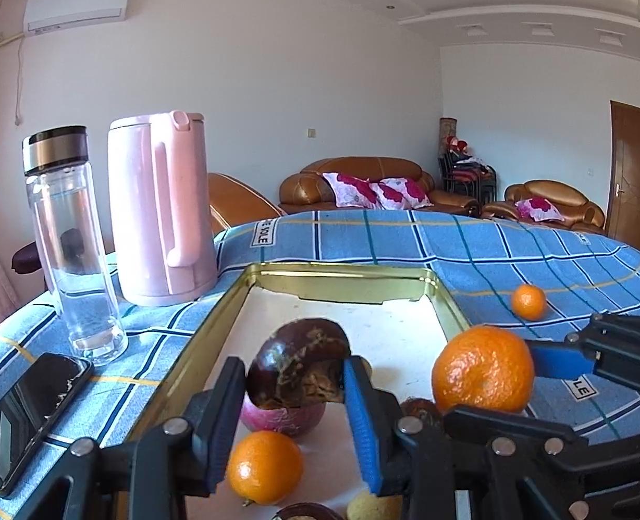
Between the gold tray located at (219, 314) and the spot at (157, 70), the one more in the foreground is the gold tray located at (219, 314).
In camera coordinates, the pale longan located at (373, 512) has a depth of ten centimetres.
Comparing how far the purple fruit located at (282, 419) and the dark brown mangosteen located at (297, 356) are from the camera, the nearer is the dark brown mangosteen.
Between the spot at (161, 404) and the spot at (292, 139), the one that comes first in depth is the spot at (161, 404).
